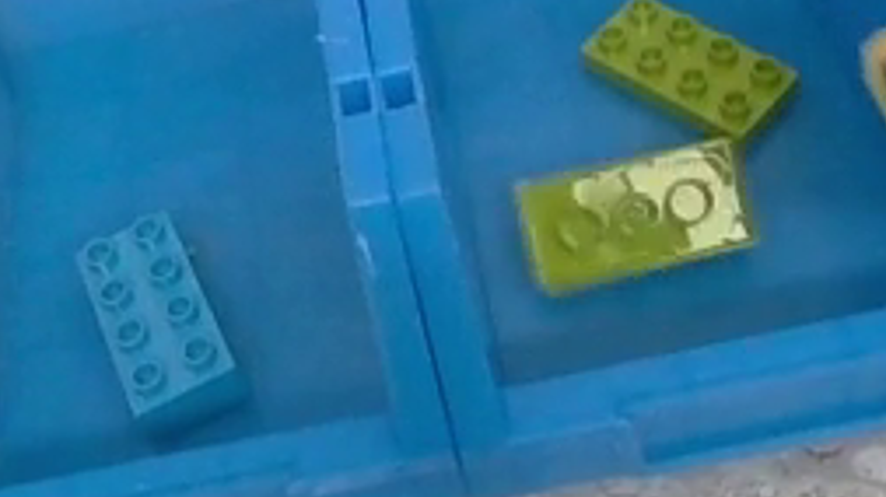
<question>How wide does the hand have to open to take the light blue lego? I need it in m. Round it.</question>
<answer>0.03 metres.</answer>
